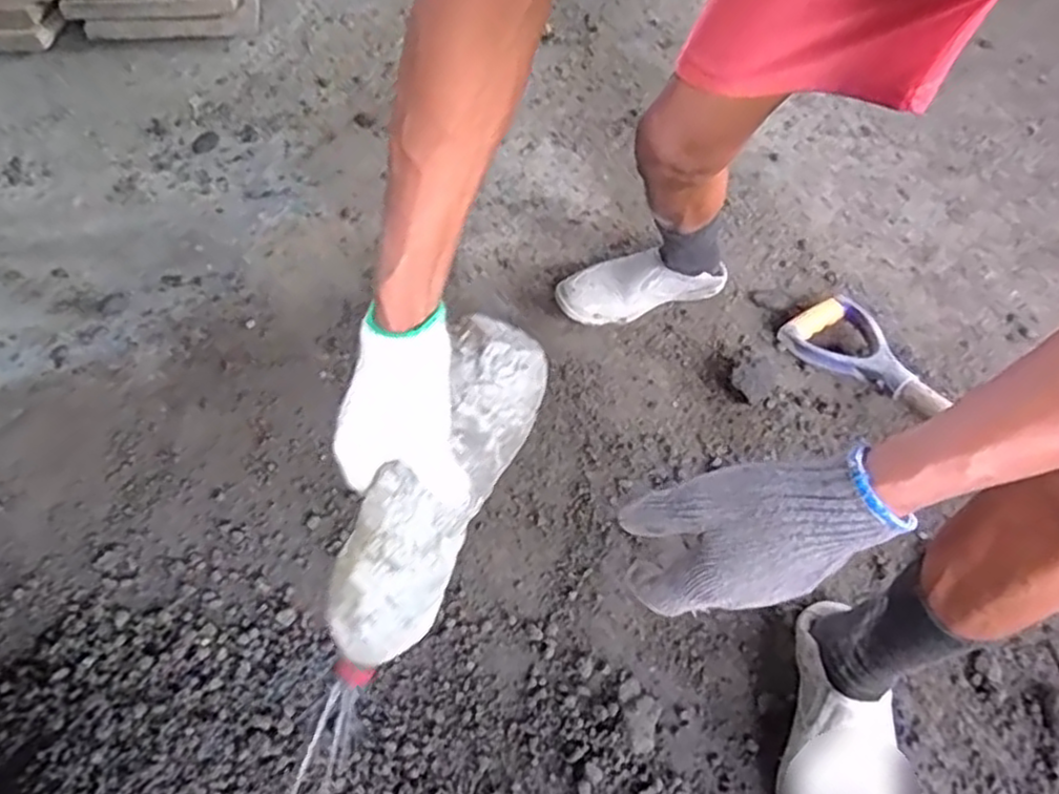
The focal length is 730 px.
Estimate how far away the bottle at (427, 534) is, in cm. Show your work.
Edges: (517, 326), (340, 676)
Actual span ≈ 28.4 cm
Span in pixels = sqrt((517 - 340)^2 + (676 - 326)^2) = 392 px
Depth = focal length * actual span / span in pixels = 730 * 28.4 / 392 = 52.9 cm
